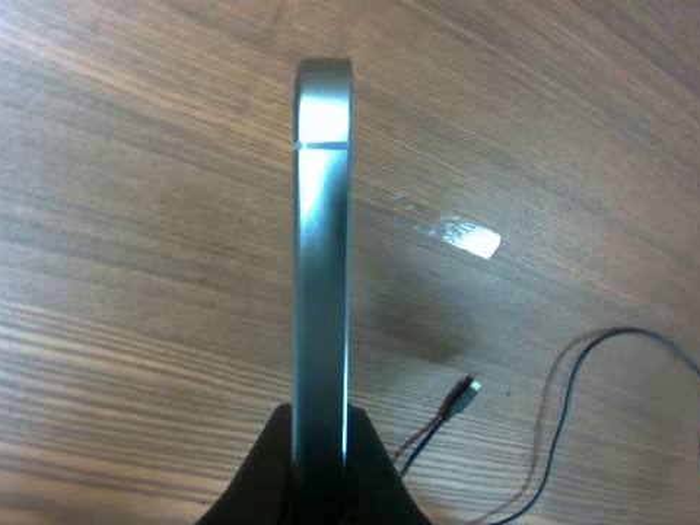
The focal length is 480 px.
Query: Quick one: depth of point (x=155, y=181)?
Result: 24.3 cm
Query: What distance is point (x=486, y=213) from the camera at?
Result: 31.9 cm
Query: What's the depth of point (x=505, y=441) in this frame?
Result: 41.0 cm
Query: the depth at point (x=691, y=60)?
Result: 33.0 cm
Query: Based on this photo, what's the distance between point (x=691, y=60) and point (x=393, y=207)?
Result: 23.2 cm
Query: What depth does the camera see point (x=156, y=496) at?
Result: 31.4 cm
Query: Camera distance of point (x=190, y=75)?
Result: 23.1 cm
